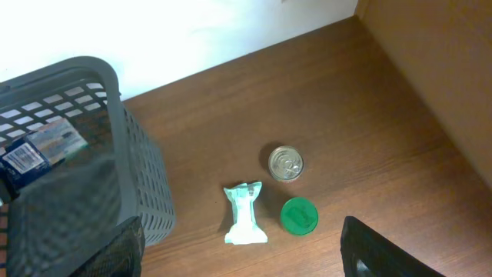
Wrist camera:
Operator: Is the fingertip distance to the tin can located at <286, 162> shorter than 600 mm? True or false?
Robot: True.
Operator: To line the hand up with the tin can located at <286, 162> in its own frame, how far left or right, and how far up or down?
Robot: 88 mm to the right and 197 mm down.
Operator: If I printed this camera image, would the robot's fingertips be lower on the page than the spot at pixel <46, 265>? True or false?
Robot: False.
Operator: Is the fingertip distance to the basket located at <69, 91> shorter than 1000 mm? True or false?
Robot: True.
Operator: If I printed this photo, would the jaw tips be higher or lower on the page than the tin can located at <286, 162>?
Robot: Lower.
